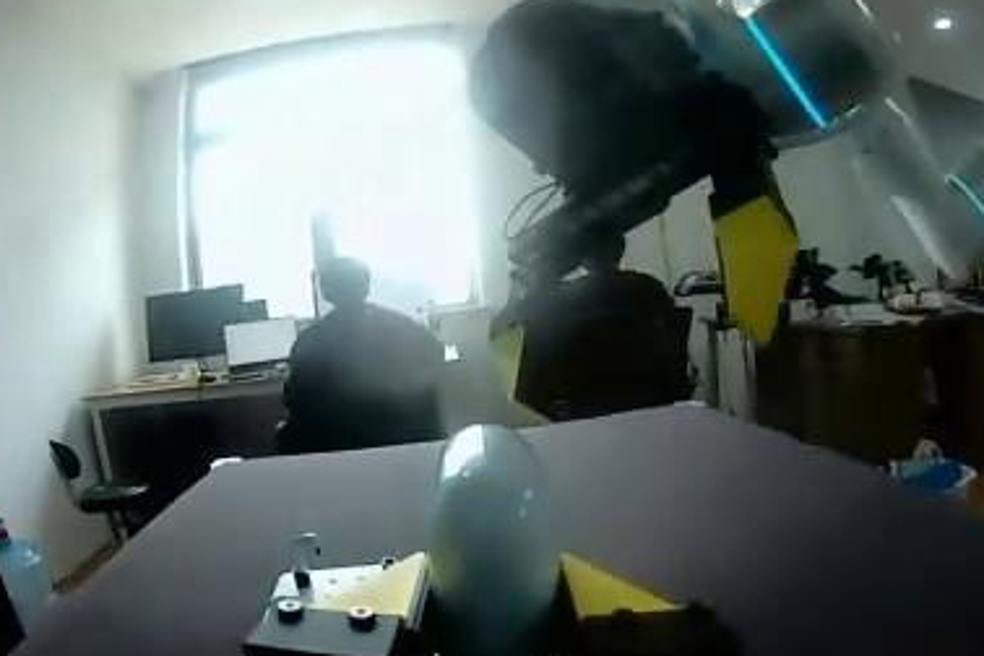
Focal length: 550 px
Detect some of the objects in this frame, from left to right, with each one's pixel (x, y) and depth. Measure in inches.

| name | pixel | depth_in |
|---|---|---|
| black office chair | [121, 503] | 59.3 |
| wooden desk | [141, 394] | 72.5 |
| black computer monitor | [180, 326] | 90.3 |

